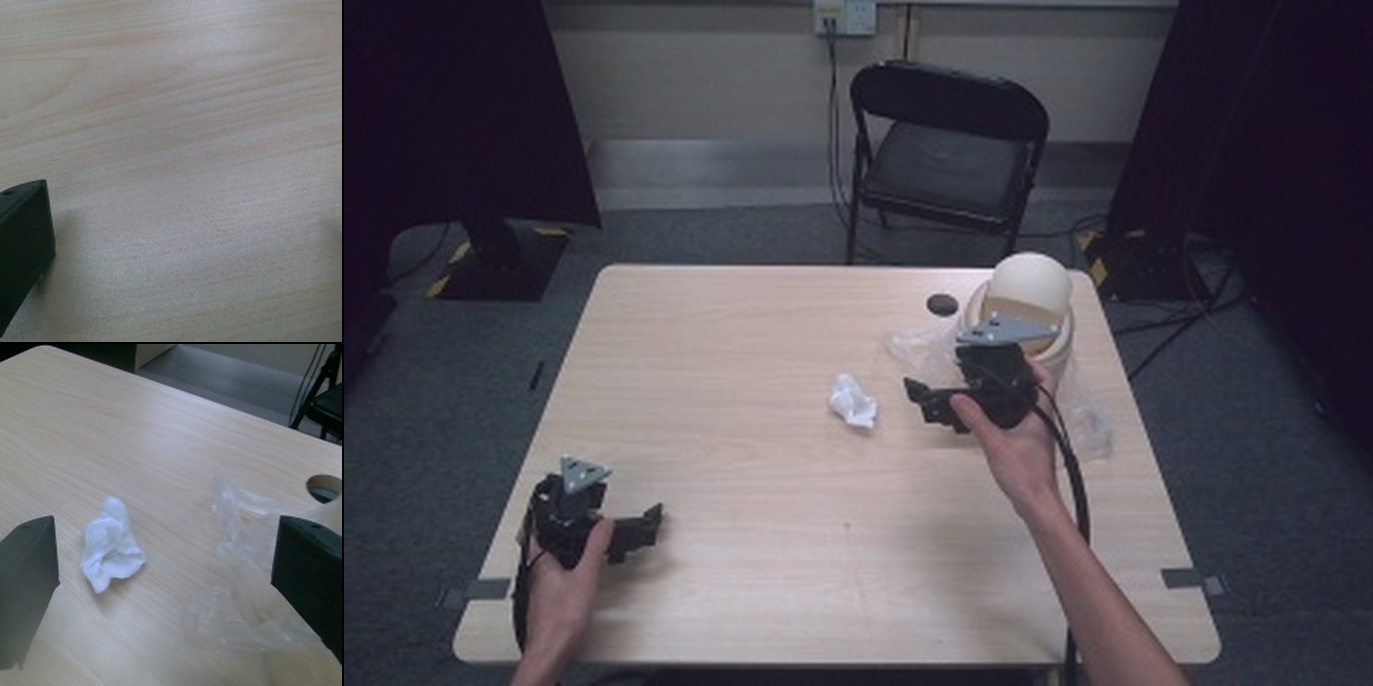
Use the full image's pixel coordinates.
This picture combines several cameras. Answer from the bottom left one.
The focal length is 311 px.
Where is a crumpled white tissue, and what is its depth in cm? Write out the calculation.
Pixel: (112, 545)
Edge pixels: (94, 519), (124, 578)
Size in pixels = sqrt((124 - 94)^2 + (578 - 519)^2) = 66 px
Real size: about 5.6 cm
Depth = focal length * real size / size in pixels = 311 * 5.6 / 66 = 26.4 cm
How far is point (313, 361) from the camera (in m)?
1.497
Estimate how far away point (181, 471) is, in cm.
35.1
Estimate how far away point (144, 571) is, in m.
0.271
